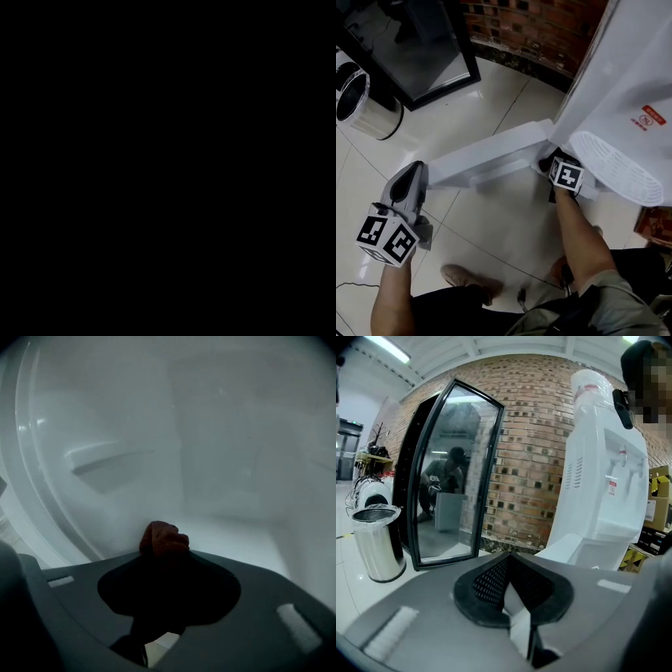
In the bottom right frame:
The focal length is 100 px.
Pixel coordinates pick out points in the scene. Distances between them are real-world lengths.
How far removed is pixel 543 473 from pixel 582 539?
48.9 cm

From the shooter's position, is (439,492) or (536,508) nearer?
(439,492)

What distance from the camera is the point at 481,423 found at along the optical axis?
46.2cm

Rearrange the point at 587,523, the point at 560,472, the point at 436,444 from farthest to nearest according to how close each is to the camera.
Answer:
the point at 560,472 → the point at 436,444 → the point at 587,523

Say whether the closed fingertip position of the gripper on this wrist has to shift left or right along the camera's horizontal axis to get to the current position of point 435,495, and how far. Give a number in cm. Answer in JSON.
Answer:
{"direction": "left", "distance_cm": 33.2}

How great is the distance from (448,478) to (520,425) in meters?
0.629

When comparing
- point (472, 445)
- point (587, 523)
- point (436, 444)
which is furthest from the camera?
point (472, 445)

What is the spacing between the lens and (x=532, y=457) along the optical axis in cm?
61.7

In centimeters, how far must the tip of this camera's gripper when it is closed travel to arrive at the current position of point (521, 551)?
64.8

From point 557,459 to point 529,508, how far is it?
38.6 centimetres

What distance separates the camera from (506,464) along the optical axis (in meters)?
0.661

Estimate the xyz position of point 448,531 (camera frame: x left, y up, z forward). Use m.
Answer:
(0.301, -0.151, 0.491)

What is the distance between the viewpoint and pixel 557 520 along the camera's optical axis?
429mm

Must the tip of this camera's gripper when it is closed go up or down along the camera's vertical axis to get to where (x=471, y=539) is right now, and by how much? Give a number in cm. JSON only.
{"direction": "down", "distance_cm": 16.6}

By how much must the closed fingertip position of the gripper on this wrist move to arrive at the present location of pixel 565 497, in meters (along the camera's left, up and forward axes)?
(-0.258, 0.080, 0.278)

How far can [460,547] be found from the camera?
54.9cm

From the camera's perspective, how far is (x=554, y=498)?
60.9cm

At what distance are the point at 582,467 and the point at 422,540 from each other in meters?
0.749

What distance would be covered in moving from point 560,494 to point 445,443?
60.8 centimetres

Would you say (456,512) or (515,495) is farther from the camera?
(515,495)

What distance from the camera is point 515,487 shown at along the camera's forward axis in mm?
660

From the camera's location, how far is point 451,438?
39.2 centimetres

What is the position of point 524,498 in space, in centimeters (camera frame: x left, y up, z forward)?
(-13.9, 3.3, 65.3)

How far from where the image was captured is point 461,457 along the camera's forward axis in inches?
17.73

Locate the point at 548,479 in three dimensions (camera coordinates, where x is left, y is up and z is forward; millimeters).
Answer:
(-296, 164, 606)

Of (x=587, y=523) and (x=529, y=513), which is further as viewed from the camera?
(x=529, y=513)

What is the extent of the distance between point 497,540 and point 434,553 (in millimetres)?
420
